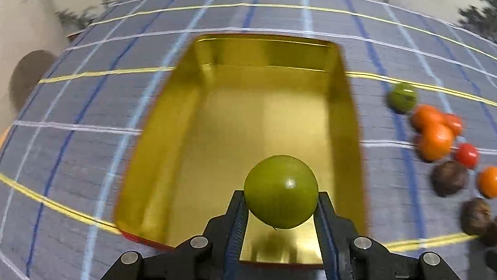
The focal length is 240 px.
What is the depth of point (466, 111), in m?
0.277
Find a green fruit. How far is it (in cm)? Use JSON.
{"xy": [281, 190], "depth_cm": 10.0}
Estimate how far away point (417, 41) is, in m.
0.385
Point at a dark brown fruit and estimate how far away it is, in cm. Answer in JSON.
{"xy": [450, 176], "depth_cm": 18.7}
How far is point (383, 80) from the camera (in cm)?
29.8
